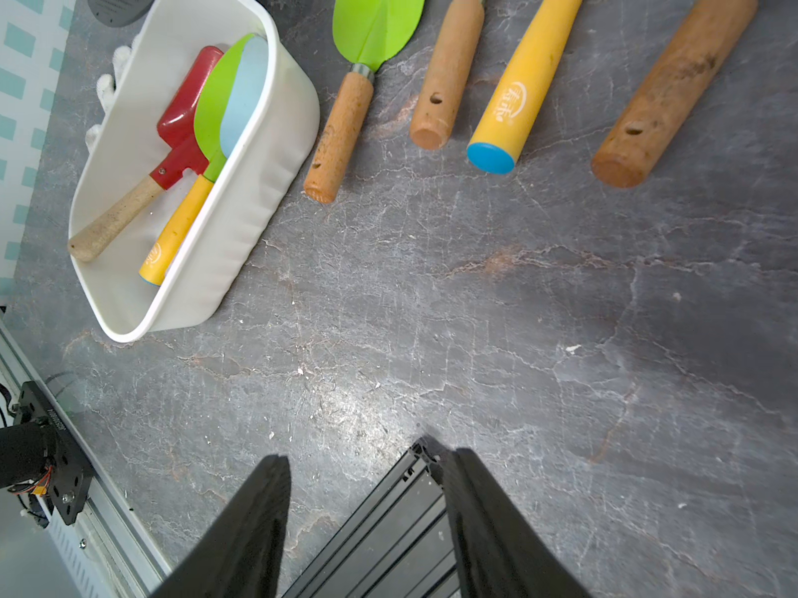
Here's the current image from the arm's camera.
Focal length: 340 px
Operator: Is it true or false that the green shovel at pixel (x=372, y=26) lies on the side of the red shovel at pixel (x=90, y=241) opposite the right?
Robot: false
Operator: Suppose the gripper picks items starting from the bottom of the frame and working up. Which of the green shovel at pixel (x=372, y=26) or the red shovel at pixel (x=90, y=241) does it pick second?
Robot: the green shovel
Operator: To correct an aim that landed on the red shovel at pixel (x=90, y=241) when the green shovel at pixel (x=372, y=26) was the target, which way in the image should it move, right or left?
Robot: right
